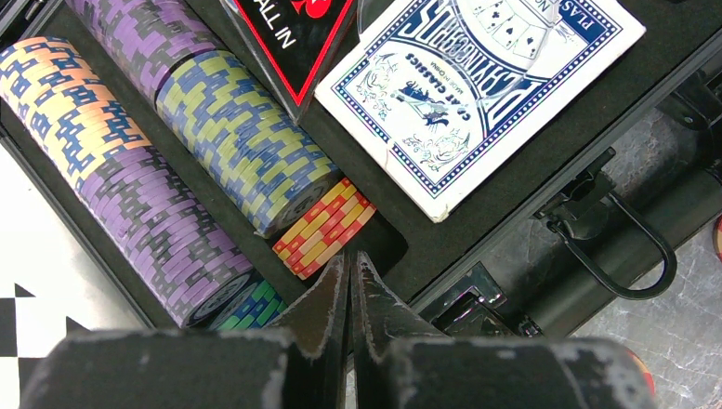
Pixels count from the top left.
<question>Need depth of pixel (185, 306) from the camera. Tell me briefly.</question>
<answer>About 6 inches.</answer>
<question>Need depth of the blue-and-white deck at (475, 89) from the camera. Tell me briefly.</question>
<answer>About 5 inches.</answer>
<question>Need depth of pixel (446, 170) from the camera. Tell me briefly.</question>
<answer>About 5 inches.</answer>
<question>Need depth of pixel (9, 71) from the camera. Tell me briefly.</question>
<answer>About 6 inches.</answer>
<question>Need depth of pixel (365, 219) from the camera. Tell me briefly.</question>
<answer>About 6 inches.</answer>
<question>Need depth of pixel (597, 283) from the camera. Tell me briefly.</question>
<answer>About 6 inches.</answer>
